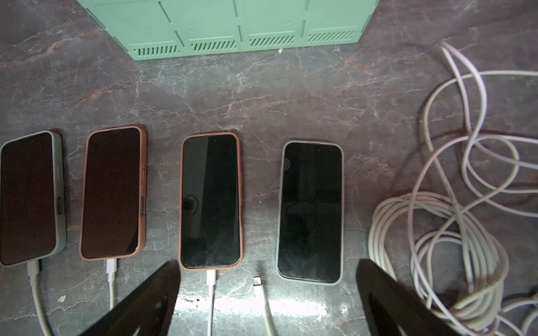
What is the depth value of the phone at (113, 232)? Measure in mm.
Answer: 223
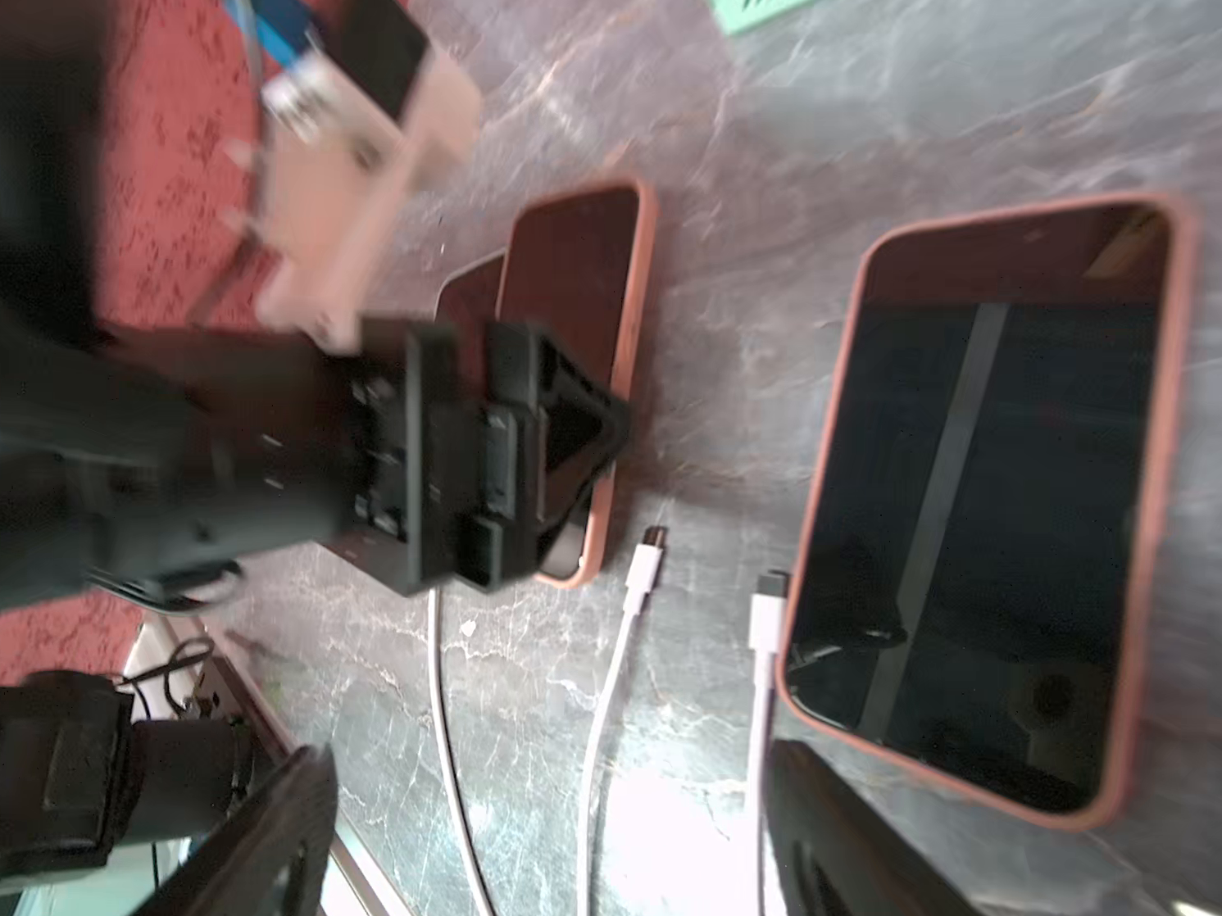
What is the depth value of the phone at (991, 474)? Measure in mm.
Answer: 147
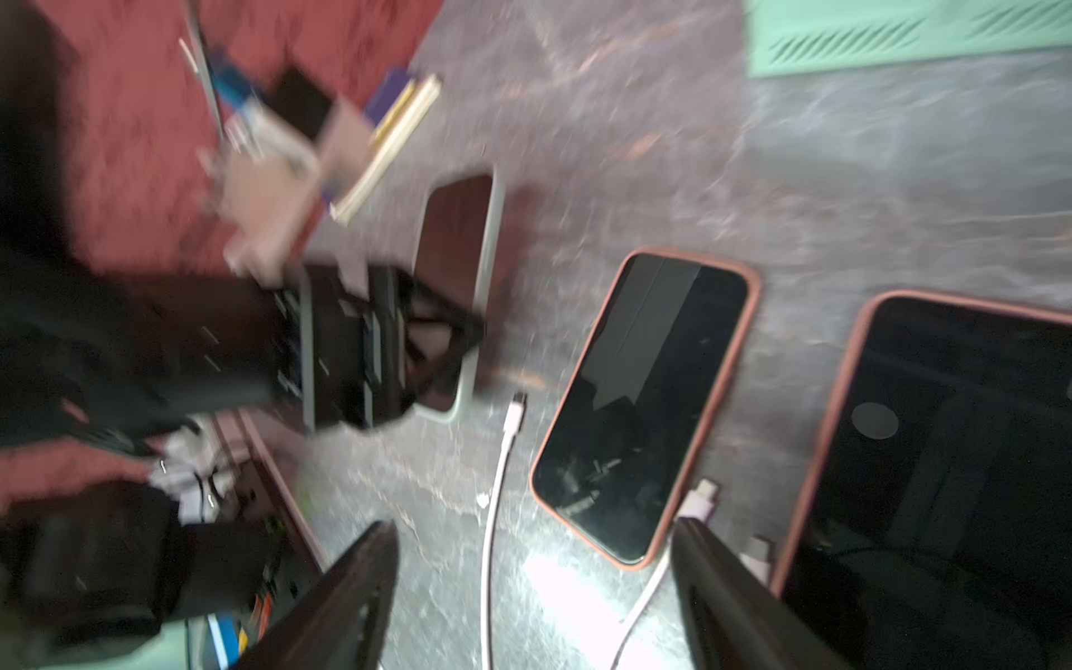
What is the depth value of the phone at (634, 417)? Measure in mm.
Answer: 195
